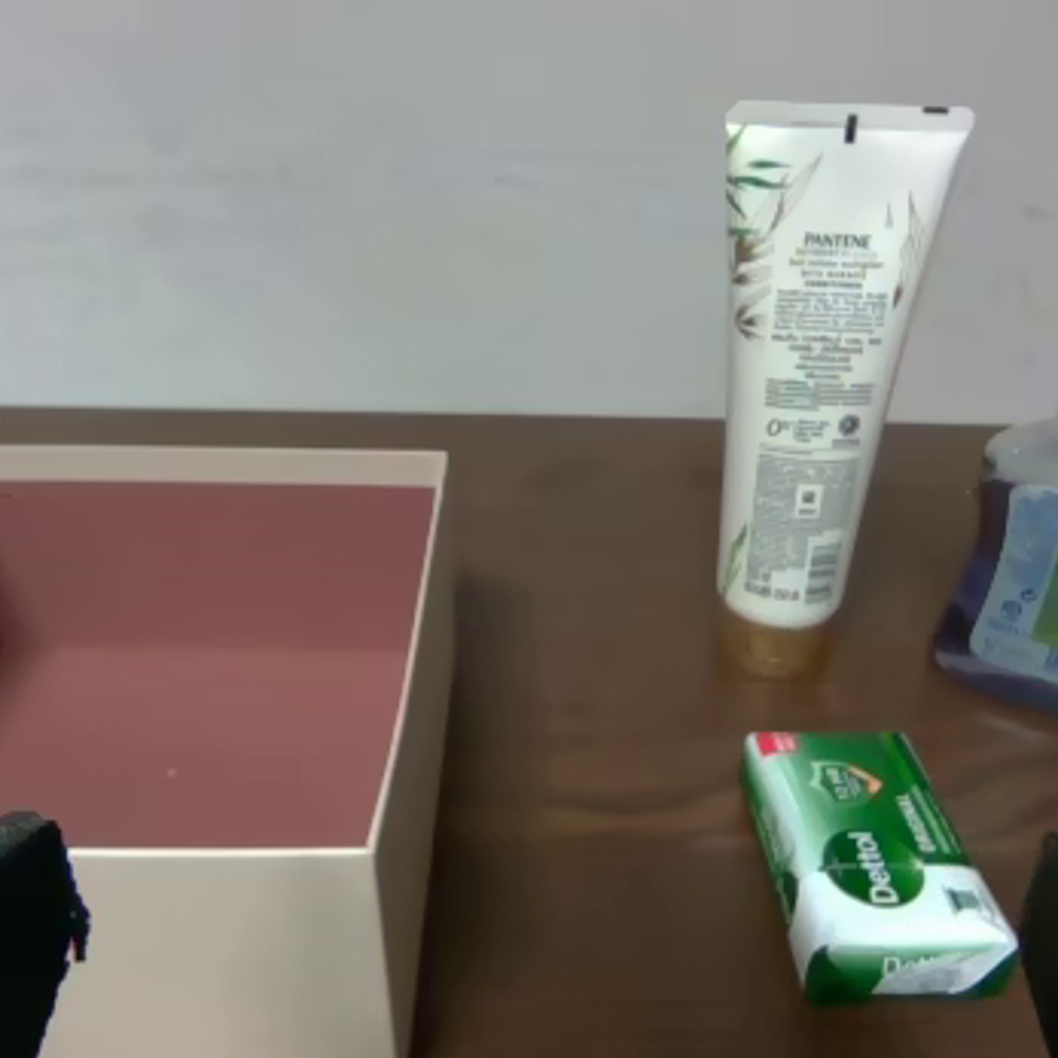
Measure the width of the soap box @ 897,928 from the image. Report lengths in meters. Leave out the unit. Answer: 0.06
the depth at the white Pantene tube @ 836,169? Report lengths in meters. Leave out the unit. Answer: 0.31
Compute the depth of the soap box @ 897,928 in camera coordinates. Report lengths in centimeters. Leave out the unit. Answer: 26
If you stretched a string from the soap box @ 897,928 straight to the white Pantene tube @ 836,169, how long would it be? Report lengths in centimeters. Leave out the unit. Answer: 23
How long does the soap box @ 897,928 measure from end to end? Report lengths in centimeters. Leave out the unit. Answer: 8
